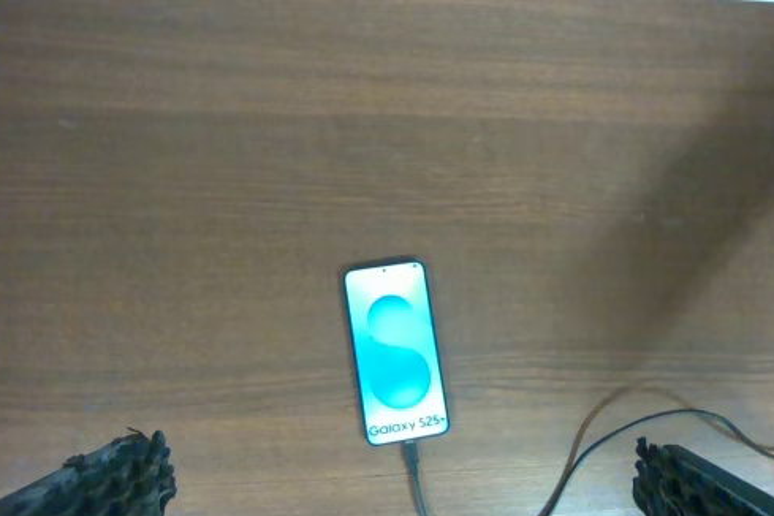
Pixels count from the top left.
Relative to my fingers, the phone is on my left.
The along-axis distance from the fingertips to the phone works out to 12.0 inches.
